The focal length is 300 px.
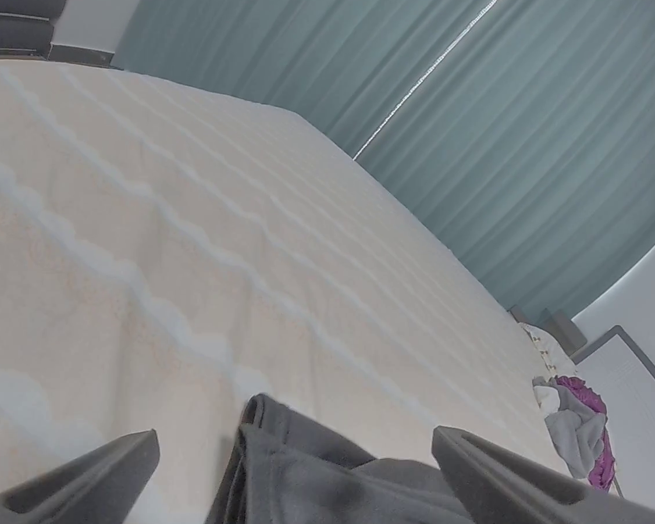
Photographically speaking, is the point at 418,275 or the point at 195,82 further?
the point at 195,82

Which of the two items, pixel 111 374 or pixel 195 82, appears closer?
pixel 111 374

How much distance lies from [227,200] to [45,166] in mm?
156

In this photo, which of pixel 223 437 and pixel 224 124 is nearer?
pixel 223 437

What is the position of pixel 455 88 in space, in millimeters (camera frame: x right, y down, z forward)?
(617, -826, 1299)

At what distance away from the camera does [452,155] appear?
1424 mm

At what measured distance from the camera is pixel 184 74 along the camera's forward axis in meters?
1.431

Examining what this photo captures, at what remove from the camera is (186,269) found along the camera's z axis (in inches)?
6.84

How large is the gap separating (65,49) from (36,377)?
7.227 ft

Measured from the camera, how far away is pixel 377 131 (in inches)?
56.13

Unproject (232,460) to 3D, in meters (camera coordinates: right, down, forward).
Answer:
(-0.039, 0.085, 0.109)

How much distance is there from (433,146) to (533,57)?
69.7 cm

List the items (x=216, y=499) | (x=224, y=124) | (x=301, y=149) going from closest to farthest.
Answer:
(x=216, y=499)
(x=224, y=124)
(x=301, y=149)

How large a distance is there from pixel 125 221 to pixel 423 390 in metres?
0.285

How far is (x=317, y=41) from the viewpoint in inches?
51.05

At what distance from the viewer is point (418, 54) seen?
4.151ft

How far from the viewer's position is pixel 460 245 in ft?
5.216

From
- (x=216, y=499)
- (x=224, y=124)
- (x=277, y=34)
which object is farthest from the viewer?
(x=277, y=34)

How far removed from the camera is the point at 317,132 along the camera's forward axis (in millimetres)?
1149

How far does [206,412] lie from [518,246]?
72.09 inches

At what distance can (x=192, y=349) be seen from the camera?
0.449 ft

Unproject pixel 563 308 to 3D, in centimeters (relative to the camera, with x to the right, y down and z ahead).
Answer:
(152.5, 26.4, 167.1)

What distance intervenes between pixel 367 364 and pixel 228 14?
1802 mm
